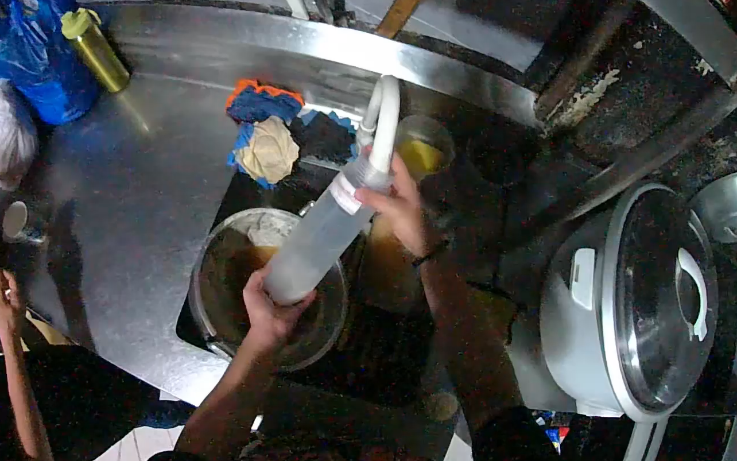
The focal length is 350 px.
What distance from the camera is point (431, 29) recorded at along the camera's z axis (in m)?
0.52

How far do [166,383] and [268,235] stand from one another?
1.136 ft

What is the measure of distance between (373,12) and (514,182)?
396mm

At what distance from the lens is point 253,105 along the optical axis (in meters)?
0.67

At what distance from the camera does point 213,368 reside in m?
0.54

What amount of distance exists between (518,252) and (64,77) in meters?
1.02

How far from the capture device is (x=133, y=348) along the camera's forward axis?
514mm

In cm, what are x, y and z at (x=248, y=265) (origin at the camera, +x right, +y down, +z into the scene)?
(-23.6, 7.1, 66.6)

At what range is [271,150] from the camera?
66.1cm

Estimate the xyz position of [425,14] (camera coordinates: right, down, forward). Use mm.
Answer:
(108, -349, 499)

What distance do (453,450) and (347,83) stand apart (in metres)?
0.81

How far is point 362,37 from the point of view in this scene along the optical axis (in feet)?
1.78

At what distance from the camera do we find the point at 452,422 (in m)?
0.63

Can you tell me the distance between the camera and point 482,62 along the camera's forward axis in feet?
1.79

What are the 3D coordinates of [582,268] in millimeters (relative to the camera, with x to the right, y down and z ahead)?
(342, 63, 479)

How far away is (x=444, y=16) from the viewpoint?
495 mm
